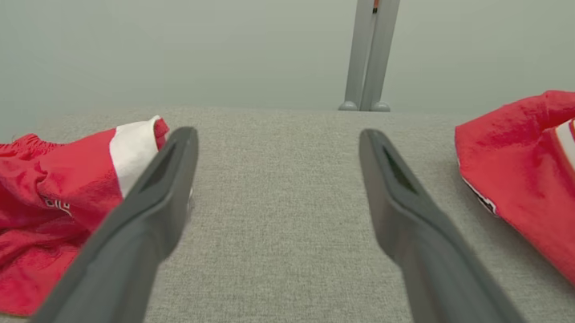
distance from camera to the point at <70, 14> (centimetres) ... 66.4
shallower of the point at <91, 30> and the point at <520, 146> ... point at <520, 146>
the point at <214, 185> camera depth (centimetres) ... 33.4
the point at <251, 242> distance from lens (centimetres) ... 28.5
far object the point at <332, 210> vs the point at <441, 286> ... point at <332, 210>
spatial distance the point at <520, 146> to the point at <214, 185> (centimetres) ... 25.8
